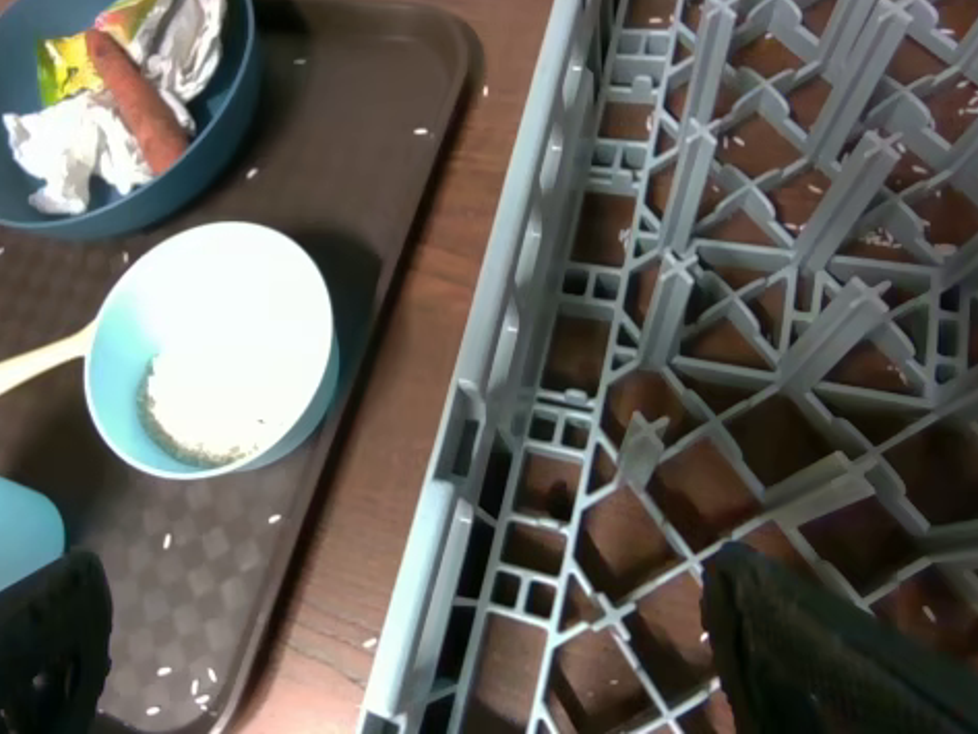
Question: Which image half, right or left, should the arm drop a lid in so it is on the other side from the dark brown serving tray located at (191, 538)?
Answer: right

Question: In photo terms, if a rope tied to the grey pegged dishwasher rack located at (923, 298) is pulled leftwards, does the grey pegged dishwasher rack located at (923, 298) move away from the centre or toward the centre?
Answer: toward the centre

